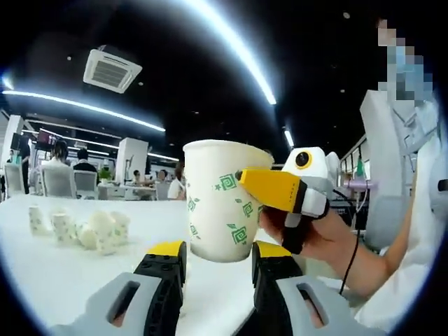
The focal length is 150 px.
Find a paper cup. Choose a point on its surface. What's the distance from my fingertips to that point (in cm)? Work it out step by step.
Where the fingertips would meet: at (219, 232), depth: about 12.4 cm
Paper cup: at (222, 213), depth: about 9.5 cm
Ahead = object depth - fingertip depth = 9.5 - 12.4 = -2.9 cm
Right of the fingertips: about 0.3 cm
Down from the fingertips: about -2.6 cm
Distance = sqrt(ahead^2 + right^2 + down^2) = sqrt((-2.9)^2 + 0.3^2 + (-2.6)^2) = 3.9 cm
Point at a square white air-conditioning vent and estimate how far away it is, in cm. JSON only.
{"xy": [117, 70], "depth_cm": 136.4}
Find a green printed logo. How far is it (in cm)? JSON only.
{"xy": [239, 234], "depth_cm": 9.7}
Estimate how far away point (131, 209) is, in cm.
75.0
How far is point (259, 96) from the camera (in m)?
2.53
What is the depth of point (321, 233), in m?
0.16
